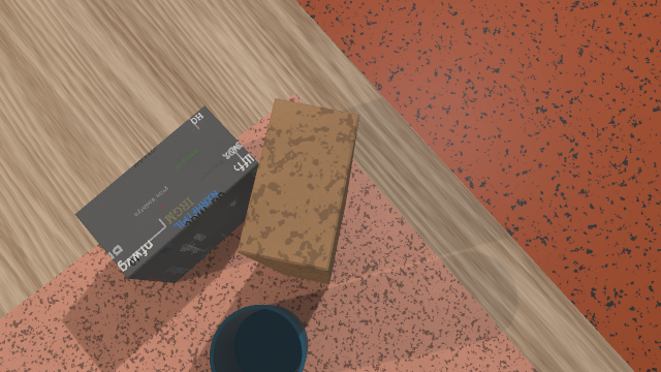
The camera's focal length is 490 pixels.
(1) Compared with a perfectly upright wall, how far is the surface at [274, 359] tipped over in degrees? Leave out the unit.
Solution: 90
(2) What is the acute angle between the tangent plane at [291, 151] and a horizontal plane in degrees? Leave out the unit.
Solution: 0
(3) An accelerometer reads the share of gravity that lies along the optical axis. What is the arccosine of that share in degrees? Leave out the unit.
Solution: 13
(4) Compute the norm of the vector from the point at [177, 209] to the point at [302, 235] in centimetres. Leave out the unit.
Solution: 13
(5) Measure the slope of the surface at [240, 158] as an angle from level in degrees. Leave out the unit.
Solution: 0
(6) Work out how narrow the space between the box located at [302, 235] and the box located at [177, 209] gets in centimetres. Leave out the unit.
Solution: 2
